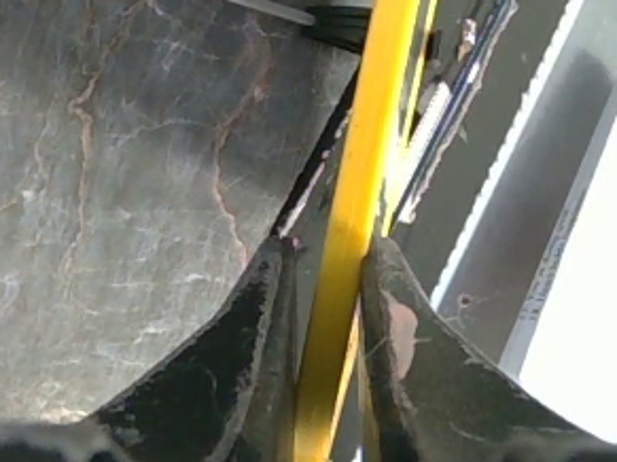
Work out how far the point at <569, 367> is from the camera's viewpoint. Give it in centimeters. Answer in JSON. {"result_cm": 55.3}
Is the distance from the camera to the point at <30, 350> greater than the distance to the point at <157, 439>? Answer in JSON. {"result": true}
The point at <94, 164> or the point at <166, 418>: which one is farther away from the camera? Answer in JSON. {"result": "point at <94, 164>"}
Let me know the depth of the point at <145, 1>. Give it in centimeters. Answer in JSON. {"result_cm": 32.6}
